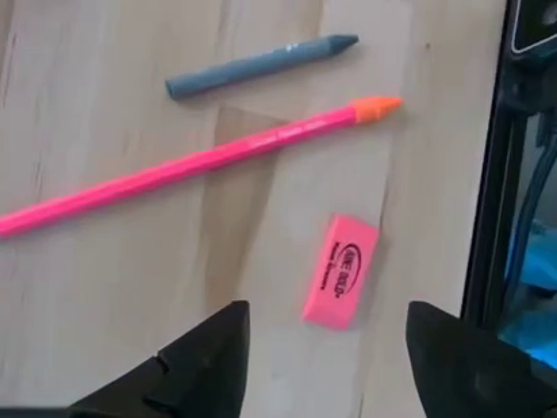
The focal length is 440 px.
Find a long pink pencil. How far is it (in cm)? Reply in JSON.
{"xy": [185, 165], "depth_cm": 18.3}
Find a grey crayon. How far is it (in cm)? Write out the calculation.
Position in the image: (261, 66)
Endpoints: (166, 91), (358, 37)
Size in pixels = √((358 − 166)² + (91 − 37)²) = 199 px
Physical size ≈ 9.0 cm
Distance from the camera = focal length × physical size / size in pixels = 440 × 9.0 / 199 = 19.9 cm
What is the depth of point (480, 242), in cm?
22.0
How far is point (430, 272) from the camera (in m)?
0.21
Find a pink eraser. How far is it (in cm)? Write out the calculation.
Position in the image: (342, 271)
Endpoints: (324, 326), (358, 218)
Size in pixels = √((358 − 324)² + (326 − 218)²) = 113 px
Physical size ≈ 5.2 cm
Distance from the camera = focal length × physical size / size in pixels = 440 × 5.2 / 113 = 20.2 cm
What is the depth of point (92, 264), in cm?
17.9
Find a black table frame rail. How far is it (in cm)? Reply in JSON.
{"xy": [496, 203], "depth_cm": 22.2}
